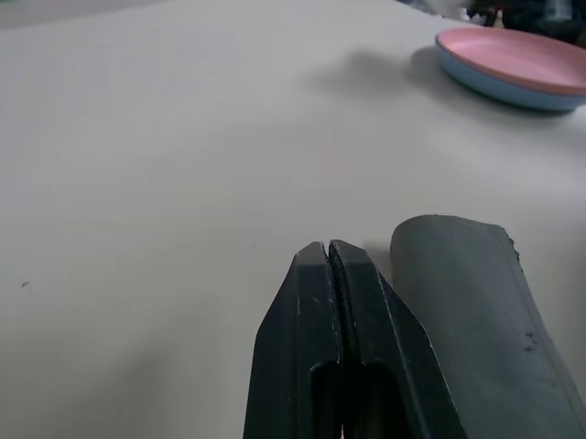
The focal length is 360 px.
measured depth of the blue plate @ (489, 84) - 358mm
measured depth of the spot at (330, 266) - 80mm
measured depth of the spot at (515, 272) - 166mm
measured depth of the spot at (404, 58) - 425mm
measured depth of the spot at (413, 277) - 168mm
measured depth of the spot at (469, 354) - 134mm
